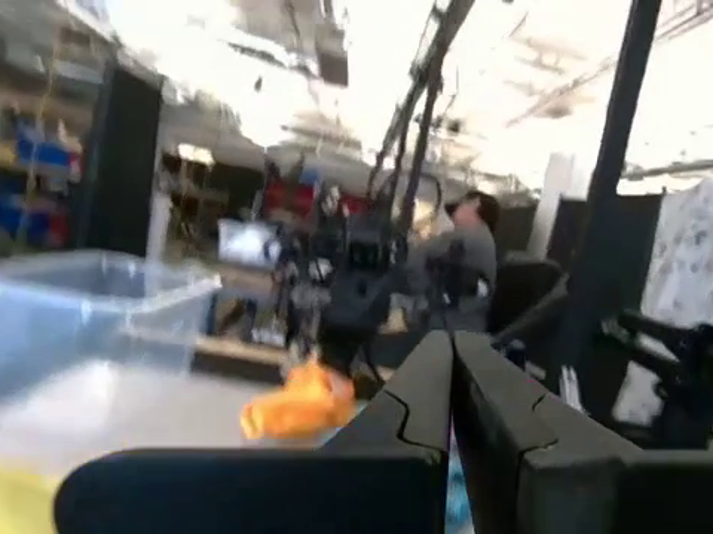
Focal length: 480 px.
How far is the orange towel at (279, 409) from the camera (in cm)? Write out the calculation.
Real size ≈ 14.0 cm
Endpoints: (240, 423), (351, 384)
Apparent size = √((351 − 240)² + (423 − 384)²) = 118 px
Depth = focal length × real size ÷ apparent size = 480 × 14.0 ÷ 118 = 56.9 cm
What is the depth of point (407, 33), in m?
3.85
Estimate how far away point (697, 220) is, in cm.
262.0
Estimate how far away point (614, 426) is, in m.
0.82
